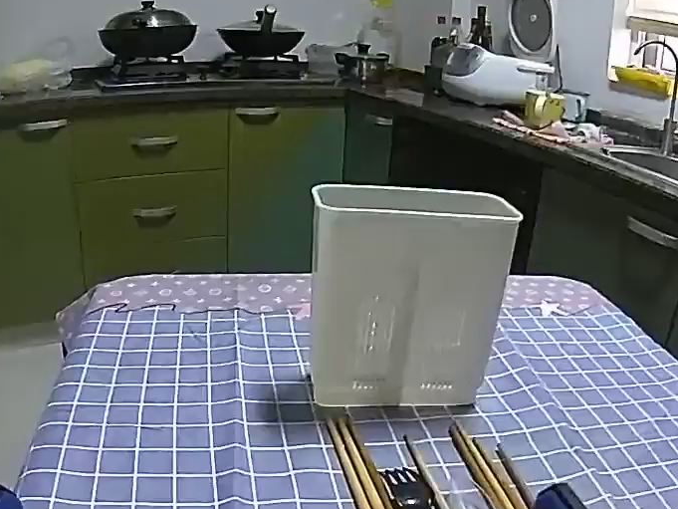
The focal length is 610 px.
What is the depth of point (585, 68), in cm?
158.6
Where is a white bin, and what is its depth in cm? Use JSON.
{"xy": [410, 269], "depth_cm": 41.2}
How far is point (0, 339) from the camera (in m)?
1.87
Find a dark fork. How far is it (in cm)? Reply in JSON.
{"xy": [410, 498], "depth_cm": 37.3}
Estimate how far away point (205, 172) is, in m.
1.86
